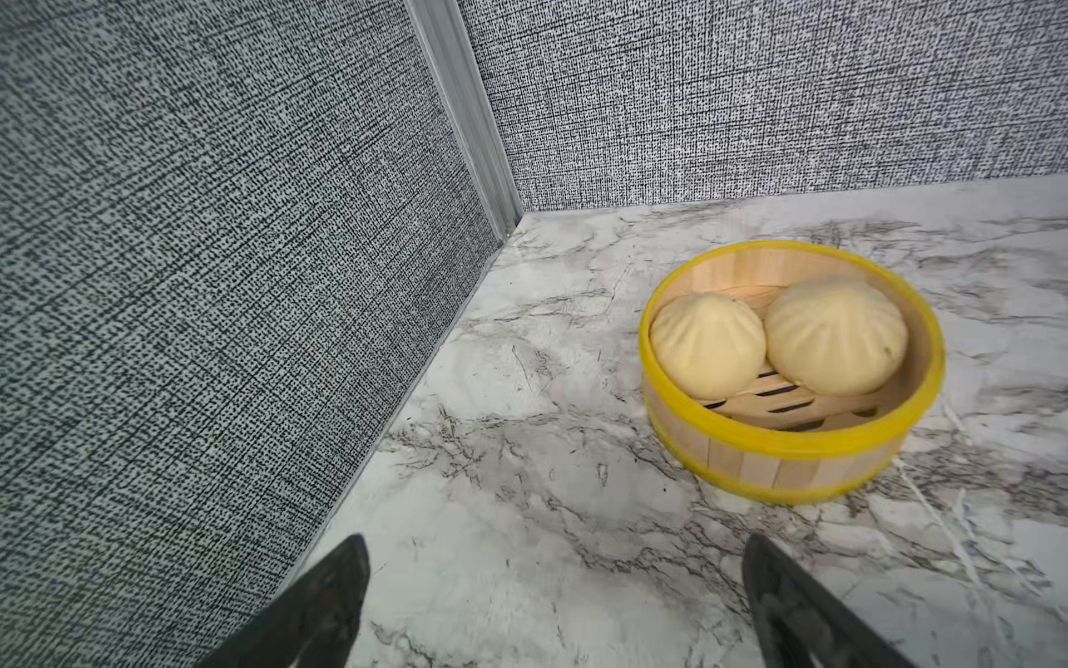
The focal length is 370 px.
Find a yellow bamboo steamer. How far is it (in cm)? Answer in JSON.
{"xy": [809, 445], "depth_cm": 17.8}
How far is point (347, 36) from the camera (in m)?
0.38
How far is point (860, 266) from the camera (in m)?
0.23
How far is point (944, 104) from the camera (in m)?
0.35
